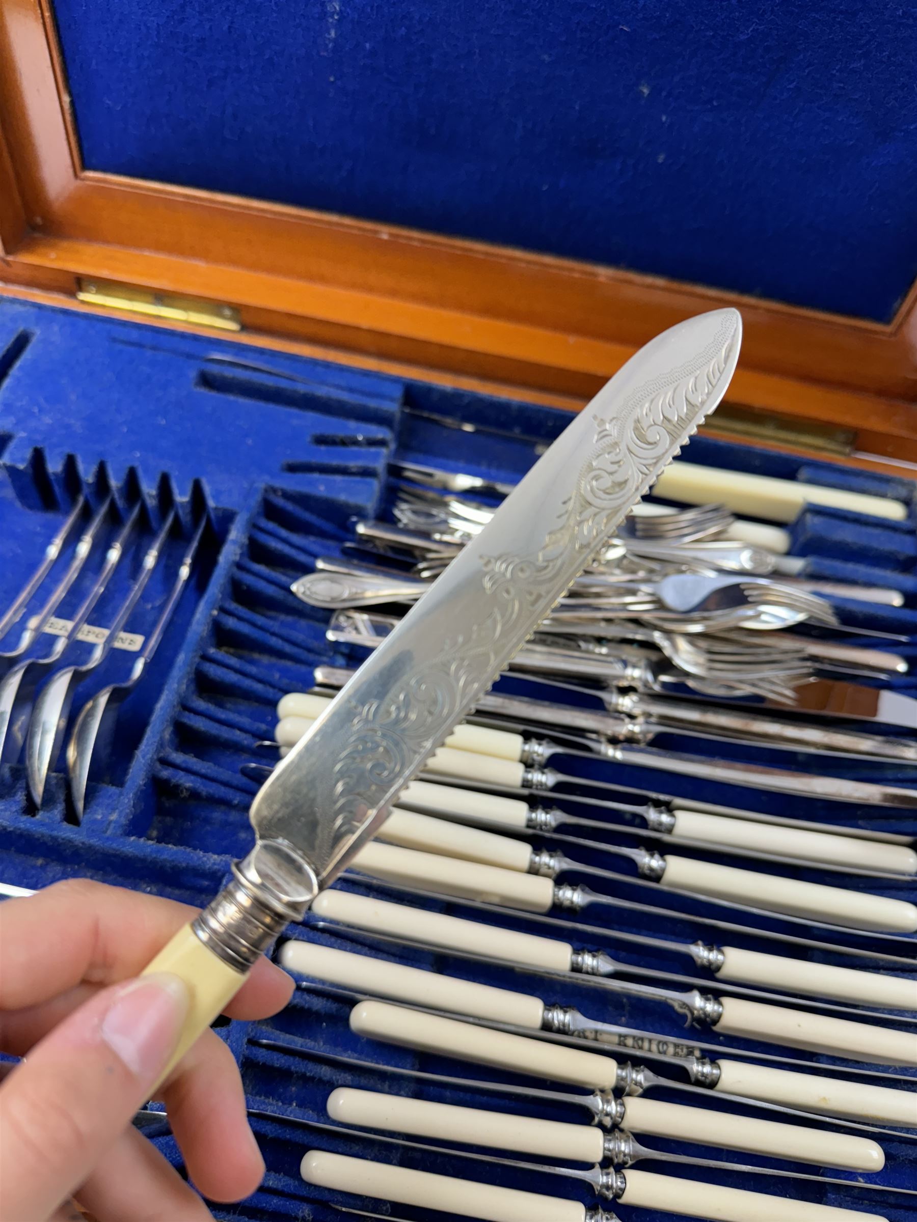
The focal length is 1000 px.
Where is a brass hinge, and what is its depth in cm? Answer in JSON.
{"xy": [158, 304], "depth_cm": 45.1}
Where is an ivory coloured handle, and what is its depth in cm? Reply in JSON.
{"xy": [465, 1126], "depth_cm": 28.1}
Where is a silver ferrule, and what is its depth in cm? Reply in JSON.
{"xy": [255, 906], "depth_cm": 21.5}
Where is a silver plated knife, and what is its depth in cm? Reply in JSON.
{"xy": [447, 651], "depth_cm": 25.2}
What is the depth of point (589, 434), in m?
0.28
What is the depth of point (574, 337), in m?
0.44
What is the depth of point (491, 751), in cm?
34.7
